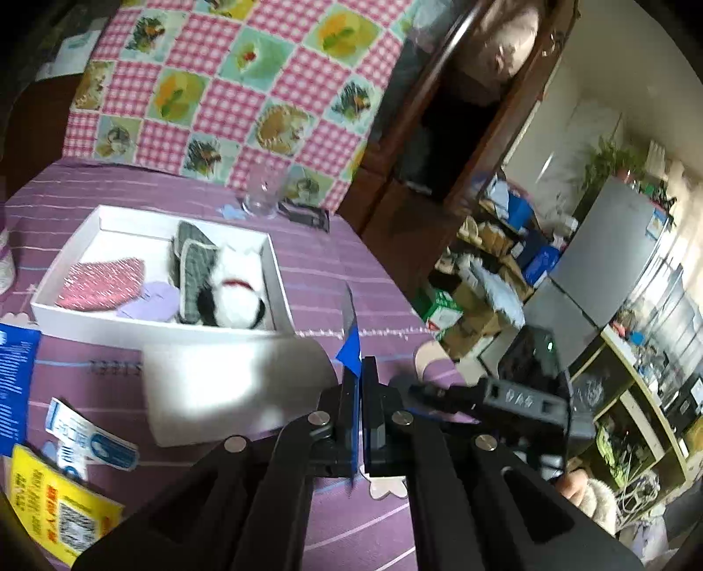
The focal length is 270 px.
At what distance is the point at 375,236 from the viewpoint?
811 millimetres

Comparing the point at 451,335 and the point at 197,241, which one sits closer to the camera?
the point at 197,241

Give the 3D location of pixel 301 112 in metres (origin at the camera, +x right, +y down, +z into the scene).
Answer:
(-0.117, -0.378, 0.458)

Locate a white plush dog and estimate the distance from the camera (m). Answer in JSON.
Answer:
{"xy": [237, 294], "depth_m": 0.233}

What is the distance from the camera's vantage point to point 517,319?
1.16m

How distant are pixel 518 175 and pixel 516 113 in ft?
3.82

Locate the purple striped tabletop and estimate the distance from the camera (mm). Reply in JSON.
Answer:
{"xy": [352, 272], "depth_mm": 482}

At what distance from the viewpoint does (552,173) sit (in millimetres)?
1379

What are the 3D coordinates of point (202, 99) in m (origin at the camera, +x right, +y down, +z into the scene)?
(-0.308, -0.389, 0.362)

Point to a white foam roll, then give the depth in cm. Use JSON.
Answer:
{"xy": [229, 387], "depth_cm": 15.0}

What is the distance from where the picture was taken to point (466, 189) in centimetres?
59.4

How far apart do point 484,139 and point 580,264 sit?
44.66 inches

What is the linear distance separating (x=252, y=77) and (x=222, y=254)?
41.0cm

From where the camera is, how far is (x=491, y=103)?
0.60 m

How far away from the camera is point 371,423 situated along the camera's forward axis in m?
0.08

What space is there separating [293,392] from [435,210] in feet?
2.62

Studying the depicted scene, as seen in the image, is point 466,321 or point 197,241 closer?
point 197,241

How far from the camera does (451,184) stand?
2.432 ft

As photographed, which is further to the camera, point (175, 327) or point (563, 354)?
point (563, 354)

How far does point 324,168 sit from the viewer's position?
0.59 meters
